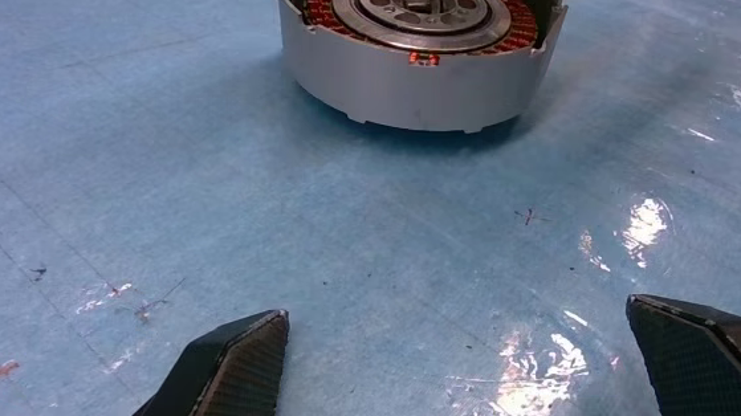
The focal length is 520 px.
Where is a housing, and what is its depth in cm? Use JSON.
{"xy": [408, 80], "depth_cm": 13.8}
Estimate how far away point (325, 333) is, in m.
0.110
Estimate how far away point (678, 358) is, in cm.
8.4
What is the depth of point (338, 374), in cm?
10.5
